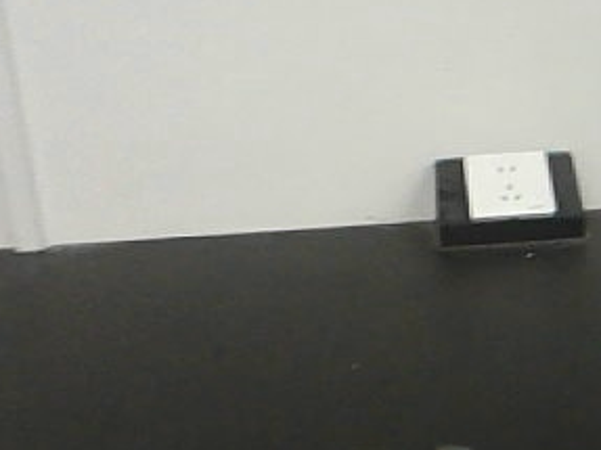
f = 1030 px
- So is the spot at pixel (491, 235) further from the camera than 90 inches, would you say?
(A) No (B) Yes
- (A)
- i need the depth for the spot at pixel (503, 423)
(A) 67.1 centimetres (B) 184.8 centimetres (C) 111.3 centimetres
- (A)
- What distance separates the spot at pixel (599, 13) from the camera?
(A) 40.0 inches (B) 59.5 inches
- (A)
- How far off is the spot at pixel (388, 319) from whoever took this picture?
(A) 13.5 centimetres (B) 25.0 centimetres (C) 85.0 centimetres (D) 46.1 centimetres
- (C)
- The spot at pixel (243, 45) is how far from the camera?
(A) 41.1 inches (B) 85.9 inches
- (A)
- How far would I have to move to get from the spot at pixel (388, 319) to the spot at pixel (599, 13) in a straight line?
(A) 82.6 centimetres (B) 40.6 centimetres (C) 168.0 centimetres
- (B)
